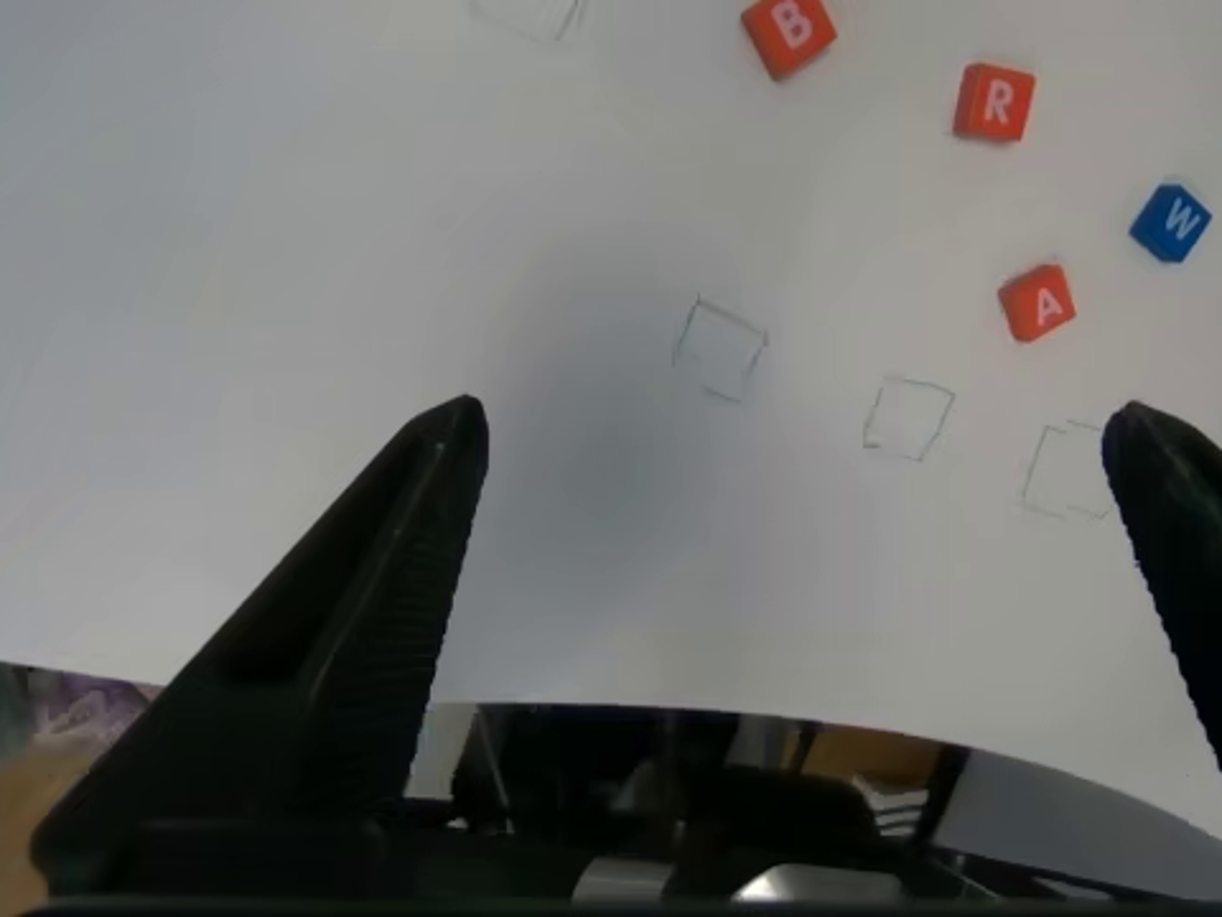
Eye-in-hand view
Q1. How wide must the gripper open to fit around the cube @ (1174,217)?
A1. 3.5 centimeters, roughly.

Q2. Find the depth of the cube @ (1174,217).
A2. 42.5 centimeters, roughly.

